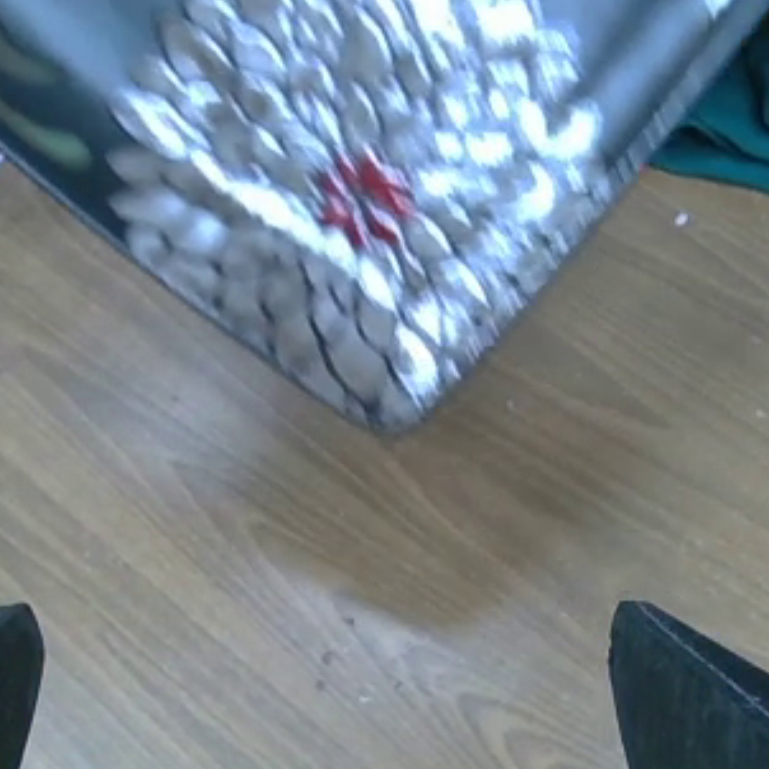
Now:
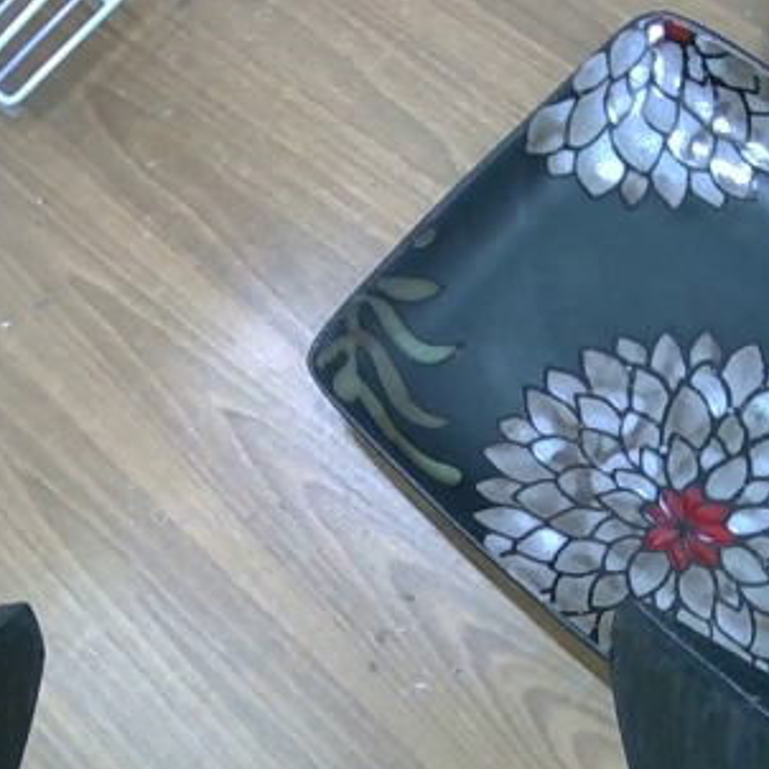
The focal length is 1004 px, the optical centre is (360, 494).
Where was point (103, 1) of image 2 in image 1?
hidden
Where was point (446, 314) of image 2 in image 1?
hidden
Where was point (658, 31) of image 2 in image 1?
hidden
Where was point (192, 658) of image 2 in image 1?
[151, 689]
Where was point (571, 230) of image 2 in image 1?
hidden
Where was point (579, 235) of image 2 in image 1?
hidden
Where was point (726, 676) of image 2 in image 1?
on the gripper
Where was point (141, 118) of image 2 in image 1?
hidden
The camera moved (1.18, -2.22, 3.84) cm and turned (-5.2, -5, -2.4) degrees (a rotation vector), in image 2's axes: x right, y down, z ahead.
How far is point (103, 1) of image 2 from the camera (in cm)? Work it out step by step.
In image 1: hidden, so can't triangulate
Estimated depth ≈ 45.7 cm
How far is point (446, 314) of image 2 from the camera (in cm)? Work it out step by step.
In image 1: hidden, so can't triangulate
Estimated depth ≈ 36.5 cm
